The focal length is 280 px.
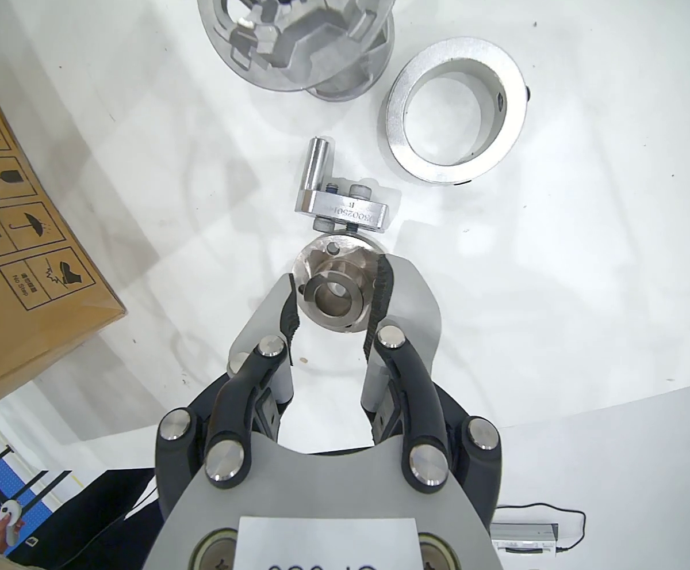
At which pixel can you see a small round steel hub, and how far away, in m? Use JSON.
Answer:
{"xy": [335, 296], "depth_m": 0.127}

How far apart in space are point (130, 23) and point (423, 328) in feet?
0.670

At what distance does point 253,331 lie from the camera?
0.313 feet

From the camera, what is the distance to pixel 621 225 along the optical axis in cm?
10.8

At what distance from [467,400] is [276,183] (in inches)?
6.30

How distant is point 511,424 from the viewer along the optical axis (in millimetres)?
159

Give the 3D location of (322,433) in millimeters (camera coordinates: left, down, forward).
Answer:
(18, 106, 198)

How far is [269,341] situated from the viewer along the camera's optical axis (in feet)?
0.295

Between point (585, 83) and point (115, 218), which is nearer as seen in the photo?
point (585, 83)

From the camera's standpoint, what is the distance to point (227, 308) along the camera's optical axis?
6.88 inches

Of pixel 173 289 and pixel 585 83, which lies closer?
pixel 585 83

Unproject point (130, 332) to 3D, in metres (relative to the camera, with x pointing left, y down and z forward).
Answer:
(0.173, 0.038, 0.212)

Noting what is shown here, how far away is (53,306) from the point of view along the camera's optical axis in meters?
0.169

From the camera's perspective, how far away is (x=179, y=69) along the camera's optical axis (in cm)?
12.4

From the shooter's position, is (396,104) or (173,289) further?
(173,289)

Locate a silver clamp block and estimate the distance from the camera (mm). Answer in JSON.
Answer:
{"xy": [342, 209], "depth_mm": 115}

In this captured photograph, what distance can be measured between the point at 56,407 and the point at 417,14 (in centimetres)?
52.0

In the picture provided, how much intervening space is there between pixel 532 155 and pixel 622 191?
1.59 inches

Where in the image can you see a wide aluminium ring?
(444, 171)

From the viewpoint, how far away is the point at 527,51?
9.3 cm
